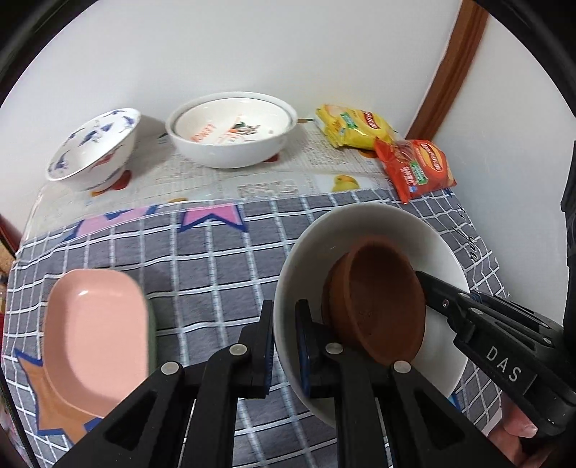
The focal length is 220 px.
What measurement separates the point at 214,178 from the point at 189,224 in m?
0.088

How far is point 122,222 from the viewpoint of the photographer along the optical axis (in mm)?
218

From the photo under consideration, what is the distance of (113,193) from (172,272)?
0.607ft

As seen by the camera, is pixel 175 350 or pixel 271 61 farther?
pixel 271 61

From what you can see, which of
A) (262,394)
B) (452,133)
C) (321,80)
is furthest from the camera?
(452,133)

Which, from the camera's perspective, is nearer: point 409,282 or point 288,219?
point 409,282

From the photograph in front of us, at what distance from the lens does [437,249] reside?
11.8 centimetres

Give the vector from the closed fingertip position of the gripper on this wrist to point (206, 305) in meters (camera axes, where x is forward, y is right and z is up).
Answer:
(0.073, -0.076, -0.019)

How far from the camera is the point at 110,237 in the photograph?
206 mm

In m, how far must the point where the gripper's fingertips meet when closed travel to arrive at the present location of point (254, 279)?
0.101

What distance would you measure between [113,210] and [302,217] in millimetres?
264

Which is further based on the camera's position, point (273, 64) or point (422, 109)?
point (422, 109)

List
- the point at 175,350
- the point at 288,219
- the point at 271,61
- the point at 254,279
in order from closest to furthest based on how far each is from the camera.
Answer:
the point at 175,350 → the point at 254,279 → the point at 288,219 → the point at 271,61

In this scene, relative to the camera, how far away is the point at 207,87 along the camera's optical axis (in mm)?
303

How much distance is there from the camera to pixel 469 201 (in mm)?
433

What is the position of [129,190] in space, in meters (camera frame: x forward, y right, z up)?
(0.262, -0.231, 0.089)

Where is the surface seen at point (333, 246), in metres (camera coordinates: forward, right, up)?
(0.121, 0.027, 0.002)

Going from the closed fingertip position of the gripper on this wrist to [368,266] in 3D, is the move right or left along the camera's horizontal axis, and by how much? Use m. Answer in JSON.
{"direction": "right", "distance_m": 0.049}

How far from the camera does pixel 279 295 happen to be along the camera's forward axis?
8.9 cm

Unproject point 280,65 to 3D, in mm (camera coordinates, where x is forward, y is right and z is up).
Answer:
(306, -7, 345)

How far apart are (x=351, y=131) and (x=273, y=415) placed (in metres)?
0.423

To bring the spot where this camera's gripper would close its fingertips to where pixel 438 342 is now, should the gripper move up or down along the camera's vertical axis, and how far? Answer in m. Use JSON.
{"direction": "down", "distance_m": 0.024}

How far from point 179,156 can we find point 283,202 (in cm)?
19.7

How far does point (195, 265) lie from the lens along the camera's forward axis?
223mm

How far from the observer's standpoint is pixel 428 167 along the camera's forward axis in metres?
0.316

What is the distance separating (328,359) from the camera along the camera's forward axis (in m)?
0.071

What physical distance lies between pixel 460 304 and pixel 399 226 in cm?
6.2
